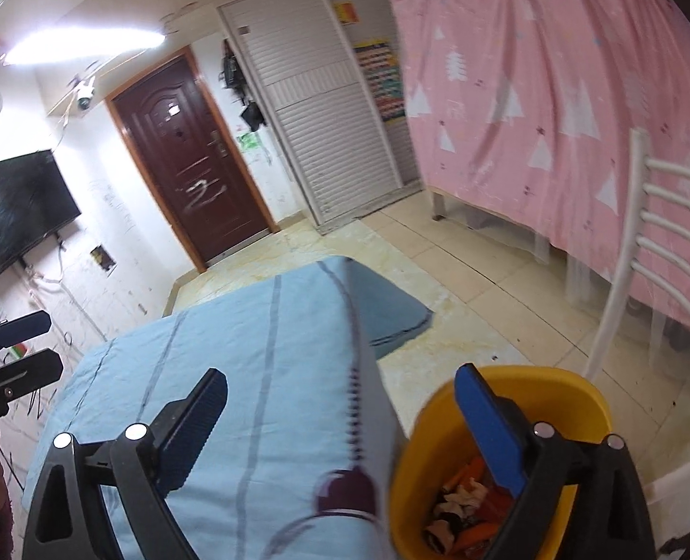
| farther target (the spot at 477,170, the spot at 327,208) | The spot at 327,208 |
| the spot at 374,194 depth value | 7.5 feet |
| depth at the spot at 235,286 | 7.1 feet |
